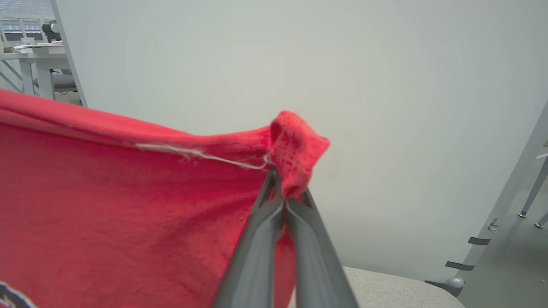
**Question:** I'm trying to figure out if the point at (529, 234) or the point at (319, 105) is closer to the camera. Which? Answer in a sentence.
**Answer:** Of the point at (529, 234) and the point at (319, 105), the camera is closer to the point at (319, 105).

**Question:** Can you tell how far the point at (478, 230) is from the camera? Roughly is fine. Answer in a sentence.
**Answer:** The point at (478, 230) has a depth from the camera of 528 millimeters.

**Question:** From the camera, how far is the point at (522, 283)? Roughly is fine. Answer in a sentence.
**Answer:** The point at (522, 283) sits 888 millimeters from the camera.

